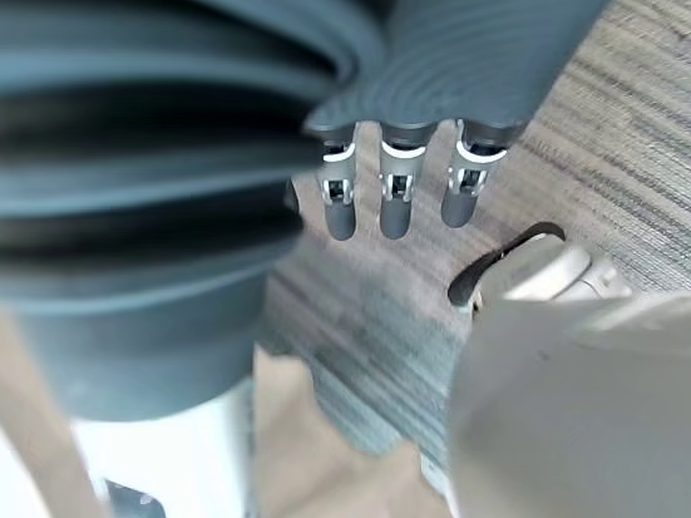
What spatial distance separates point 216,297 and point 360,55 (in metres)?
0.05

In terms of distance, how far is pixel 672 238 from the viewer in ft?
1.61

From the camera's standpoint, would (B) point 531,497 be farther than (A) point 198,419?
Yes

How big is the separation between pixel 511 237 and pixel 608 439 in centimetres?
45.2

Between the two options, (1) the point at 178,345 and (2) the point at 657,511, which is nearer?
(1) the point at 178,345

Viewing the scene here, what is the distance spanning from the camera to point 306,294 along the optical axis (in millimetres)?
681

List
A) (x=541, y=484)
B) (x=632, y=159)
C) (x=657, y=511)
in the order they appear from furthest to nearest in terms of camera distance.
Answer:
(x=632, y=159) > (x=541, y=484) > (x=657, y=511)

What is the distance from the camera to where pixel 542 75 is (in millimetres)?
82

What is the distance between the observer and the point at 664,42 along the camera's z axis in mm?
477

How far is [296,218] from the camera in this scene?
0.226 feet

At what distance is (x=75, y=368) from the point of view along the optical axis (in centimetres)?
6.0

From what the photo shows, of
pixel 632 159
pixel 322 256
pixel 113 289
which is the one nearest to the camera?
pixel 113 289

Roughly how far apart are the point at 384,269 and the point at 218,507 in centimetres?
55.5

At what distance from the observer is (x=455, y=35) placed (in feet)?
0.23

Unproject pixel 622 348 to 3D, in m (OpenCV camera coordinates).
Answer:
(0.120, 0.039, 0.163)

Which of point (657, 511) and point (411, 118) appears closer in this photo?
point (411, 118)

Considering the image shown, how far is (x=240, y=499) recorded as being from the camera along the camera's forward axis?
8.3 centimetres

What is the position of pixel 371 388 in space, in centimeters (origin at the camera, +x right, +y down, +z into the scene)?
(4.6, 22.7, 65.0)

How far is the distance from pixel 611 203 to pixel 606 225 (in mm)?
28

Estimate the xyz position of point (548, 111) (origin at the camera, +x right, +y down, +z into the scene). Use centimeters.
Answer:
(27.2, -19.7, 52.6)

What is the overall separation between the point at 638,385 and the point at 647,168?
47.1 cm

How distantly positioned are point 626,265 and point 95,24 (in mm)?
617

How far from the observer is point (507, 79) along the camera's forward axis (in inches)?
3.16
